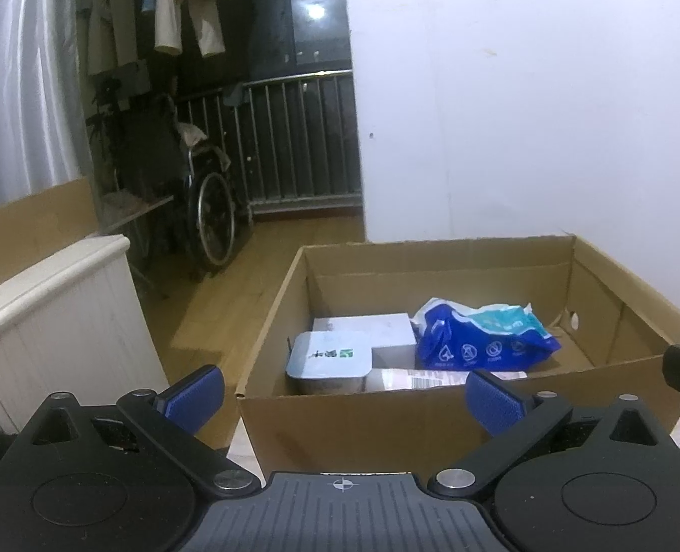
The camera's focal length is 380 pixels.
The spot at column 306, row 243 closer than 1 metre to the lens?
no
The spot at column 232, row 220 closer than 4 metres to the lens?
yes
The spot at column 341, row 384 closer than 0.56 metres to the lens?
yes
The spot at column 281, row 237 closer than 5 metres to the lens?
yes
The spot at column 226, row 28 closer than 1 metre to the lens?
no
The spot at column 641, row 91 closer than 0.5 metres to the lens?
no
